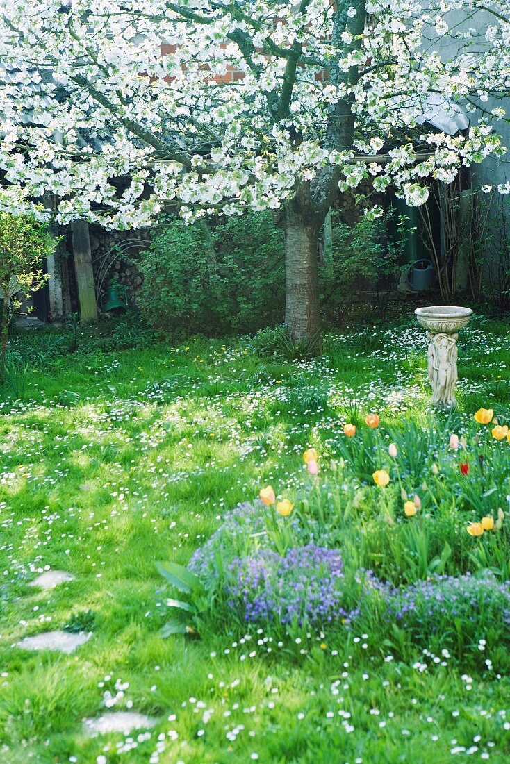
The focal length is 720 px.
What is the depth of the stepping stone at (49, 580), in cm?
394.7
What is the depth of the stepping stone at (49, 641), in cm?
329.9
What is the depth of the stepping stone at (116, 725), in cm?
266.2
